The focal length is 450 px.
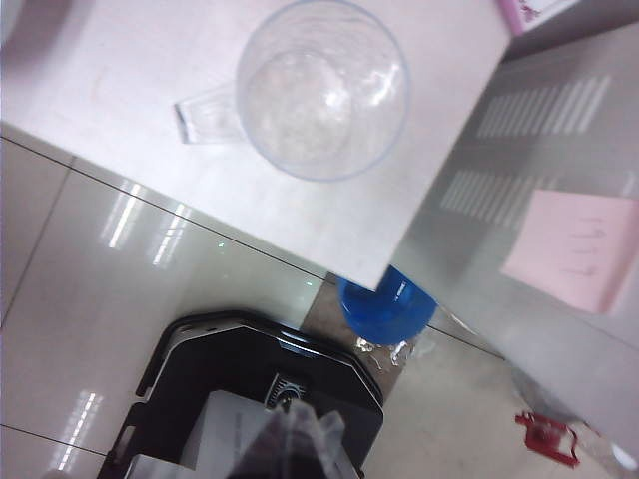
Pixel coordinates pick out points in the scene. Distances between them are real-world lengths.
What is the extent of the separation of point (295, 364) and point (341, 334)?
0.468 ft

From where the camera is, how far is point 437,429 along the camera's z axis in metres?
1.14

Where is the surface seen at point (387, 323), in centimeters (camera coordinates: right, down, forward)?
(12.0, 16.6, 90.9)

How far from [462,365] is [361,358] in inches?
10.04

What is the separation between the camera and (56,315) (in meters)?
0.98

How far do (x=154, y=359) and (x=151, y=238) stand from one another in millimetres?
274

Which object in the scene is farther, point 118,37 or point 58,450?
point 58,450

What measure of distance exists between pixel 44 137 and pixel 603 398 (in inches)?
13.87

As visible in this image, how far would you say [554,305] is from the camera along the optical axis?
0.31m

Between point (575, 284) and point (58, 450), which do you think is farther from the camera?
point (58, 450)

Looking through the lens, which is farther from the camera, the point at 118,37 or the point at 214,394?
the point at 214,394

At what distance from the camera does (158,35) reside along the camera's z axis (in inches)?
10.51

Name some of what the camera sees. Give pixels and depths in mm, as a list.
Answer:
- blue bottle [387,304]: 928 mm
- mug [321,90]: 289 mm

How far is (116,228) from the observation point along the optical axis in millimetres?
965

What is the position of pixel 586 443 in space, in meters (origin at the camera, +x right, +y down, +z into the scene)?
(0.506, 0.397, 0.889)

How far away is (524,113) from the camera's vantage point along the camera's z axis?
0.45m

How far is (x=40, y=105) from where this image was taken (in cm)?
26.4

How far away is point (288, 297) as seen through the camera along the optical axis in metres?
1.05
